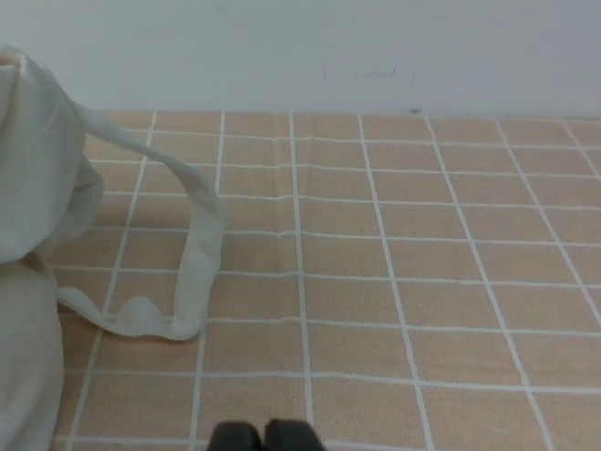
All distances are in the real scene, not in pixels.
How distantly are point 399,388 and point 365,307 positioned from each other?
5.9 cm

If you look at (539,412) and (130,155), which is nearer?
(539,412)

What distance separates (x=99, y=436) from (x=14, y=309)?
7.4 centimetres

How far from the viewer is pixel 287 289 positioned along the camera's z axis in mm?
426

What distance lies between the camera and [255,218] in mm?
483

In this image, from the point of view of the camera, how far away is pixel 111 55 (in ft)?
1.895

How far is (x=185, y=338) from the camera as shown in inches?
14.94

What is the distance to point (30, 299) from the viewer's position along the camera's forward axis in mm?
290

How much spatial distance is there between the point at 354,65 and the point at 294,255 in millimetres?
202

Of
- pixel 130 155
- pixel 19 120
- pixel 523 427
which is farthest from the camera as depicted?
pixel 130 155

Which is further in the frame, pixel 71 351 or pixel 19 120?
pixel 71 351

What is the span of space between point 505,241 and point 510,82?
17.9 cm

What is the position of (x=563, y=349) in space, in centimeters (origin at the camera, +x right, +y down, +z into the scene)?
(12.5, 6.0, 40.8)

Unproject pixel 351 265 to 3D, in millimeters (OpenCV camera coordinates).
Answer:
(27, 22, 451)

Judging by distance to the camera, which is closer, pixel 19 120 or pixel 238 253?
pixel 19 120

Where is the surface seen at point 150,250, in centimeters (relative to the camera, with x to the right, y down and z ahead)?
(-8.2, 1.4, 44.5)

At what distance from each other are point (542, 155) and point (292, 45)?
0.620 ft

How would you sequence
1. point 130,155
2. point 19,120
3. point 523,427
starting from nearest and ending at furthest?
1. point 19,120
2. point 523,427
3. point 130,155

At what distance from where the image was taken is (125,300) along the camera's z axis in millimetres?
403

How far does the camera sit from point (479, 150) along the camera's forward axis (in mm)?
591

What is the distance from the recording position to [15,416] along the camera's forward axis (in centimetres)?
28.3

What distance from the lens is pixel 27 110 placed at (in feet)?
0.831

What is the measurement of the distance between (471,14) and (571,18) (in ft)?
0.230
